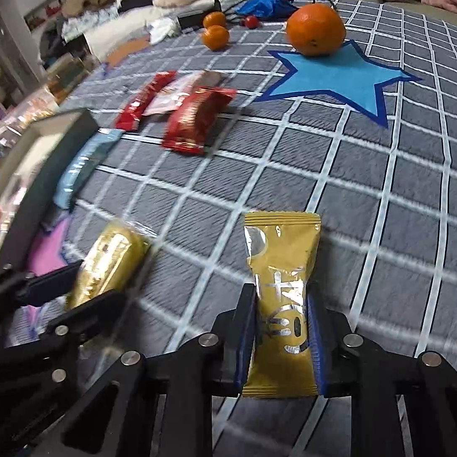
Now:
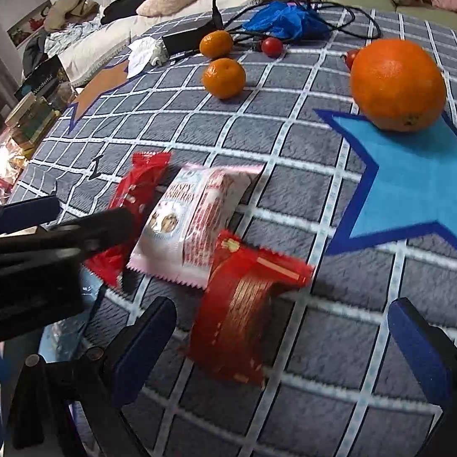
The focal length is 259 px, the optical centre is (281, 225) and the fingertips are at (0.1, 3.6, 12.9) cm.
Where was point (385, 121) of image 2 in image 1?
[303, 48]
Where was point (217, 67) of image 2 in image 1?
[210, 30]
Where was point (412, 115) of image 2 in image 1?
[315, 39]
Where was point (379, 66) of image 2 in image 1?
[297, 17]
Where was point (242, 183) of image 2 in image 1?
[215, 77]
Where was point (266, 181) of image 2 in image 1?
[229, 79]
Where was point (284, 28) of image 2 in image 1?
[262, 11]
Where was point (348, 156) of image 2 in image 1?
[279, 67]
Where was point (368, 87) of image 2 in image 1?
[291, 29]
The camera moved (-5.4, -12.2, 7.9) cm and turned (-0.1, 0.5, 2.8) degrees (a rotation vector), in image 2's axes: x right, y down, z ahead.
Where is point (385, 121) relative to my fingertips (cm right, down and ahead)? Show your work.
Match in image 1: (303, 48)
Lens distortion: too large to triangulate
Depth by eye ~ 14.2 cm
Right of the camera ~ 6.5 cm
Down from the camera ~ -6.4 cm
Offset = (right, down, depth) - fingertips = (6.5, -6.4, 14.2) - (0.1, 3.6, 12.9) = (6.4, -10.0, 1.3) cm
Between the fingers? no
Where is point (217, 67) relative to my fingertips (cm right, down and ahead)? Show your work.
Match in image 1: (210, 30)
Lens distortion: too large to triangulate
Depth by eye ~ 17.5 cm
Right of the camera ~ -5.2 cm
Down from the camera ~ -12.6 cm
Offset = (right, down, depth) - fingertips = (-5.2, -12.6, 17.5) - (0.1, 3.6, 12.9) = (-5.3, -16.2, 4.6) cm
Between the fingers? no
